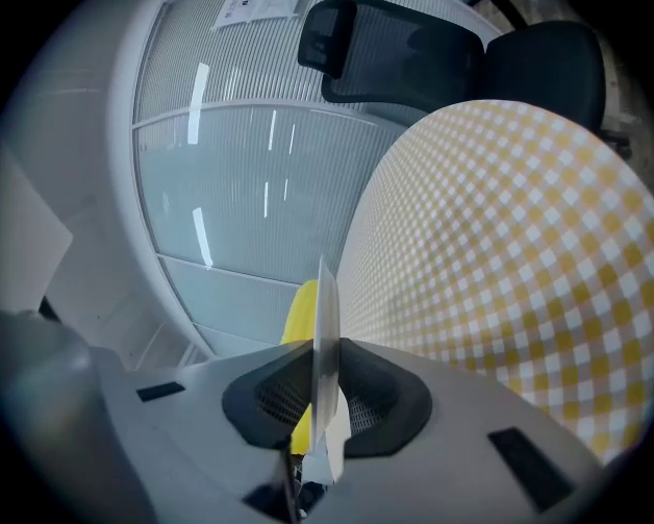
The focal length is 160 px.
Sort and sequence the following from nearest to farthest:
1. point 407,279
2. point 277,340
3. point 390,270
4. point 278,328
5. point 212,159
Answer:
point 407,279, point 390,270, point 212,159, point 278,328, point 277,340

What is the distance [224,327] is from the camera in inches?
62.95

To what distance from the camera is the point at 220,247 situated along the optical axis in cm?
97.5

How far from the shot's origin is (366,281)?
40.4 cm

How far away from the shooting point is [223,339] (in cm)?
178.5

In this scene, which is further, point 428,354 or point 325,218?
point 325,218

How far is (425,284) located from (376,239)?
0.220 metres

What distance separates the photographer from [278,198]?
79.0cm

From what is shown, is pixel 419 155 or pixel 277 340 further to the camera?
pixel 277 340

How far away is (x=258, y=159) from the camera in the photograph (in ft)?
2.222

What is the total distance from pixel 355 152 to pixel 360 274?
584 millimetres

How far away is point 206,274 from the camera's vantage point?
44.24 inches

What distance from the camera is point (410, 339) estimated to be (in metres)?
0.183

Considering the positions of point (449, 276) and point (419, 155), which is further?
point (419, 155)

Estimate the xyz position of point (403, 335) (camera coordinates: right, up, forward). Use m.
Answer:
(0.109, -0.106, 0.200)

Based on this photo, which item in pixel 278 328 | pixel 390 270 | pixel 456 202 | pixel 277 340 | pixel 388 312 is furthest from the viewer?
pixel 277 340

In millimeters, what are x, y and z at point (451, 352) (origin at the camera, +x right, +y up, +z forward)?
(119, -87, 115)

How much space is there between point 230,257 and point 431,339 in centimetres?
119.1

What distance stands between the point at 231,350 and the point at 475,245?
280.3cm

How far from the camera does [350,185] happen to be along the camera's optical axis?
0.741 metres

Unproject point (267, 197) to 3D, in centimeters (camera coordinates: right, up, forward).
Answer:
(-32.2, 34.8, 78.8)

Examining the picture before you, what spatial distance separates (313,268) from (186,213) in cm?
95.3

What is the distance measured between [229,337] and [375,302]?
6.999 ft
